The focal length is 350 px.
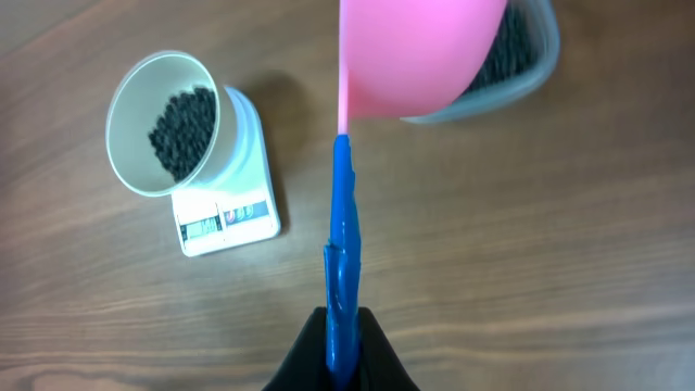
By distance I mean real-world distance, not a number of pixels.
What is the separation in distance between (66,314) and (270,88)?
502mm

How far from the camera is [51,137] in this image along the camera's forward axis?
2.043ft

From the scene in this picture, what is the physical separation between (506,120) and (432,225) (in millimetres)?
138

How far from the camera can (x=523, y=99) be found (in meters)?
0.37

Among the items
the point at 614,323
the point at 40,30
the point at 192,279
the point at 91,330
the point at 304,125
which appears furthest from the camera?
the point at 40,30

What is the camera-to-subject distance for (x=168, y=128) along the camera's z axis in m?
0.45

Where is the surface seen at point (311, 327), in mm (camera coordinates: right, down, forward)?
(-7, 29, 78)

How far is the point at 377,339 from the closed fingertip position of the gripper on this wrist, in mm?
24

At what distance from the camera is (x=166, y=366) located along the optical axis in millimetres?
497

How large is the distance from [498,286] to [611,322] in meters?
0.10

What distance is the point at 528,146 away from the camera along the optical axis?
0.37m

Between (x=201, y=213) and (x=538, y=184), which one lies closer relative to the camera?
(x=538, y=184)

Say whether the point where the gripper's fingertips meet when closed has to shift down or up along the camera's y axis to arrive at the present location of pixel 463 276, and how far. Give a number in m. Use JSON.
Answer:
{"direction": "down", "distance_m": 0.053}

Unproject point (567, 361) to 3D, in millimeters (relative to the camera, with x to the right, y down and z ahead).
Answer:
(218, 162, 339)

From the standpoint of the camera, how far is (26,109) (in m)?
0.65

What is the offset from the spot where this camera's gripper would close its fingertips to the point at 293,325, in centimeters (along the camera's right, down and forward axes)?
(-6.2, 12.7, 34.3)

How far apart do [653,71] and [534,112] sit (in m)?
0.11

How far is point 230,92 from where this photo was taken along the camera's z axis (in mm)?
452

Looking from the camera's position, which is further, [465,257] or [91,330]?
[91,330]

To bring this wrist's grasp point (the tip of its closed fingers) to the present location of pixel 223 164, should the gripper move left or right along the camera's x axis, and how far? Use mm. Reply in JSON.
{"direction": "left", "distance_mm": 143}

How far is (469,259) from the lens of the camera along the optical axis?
0.38 metres

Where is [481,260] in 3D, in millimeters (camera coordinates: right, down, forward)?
(146, 69, 372)

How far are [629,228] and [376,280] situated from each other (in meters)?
0.26

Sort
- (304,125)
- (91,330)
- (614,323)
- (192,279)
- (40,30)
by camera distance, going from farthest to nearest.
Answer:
(40,30), (91,330), (192,279), (304,125), (614,323)

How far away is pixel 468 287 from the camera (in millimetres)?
374

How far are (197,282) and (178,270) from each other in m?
0.04
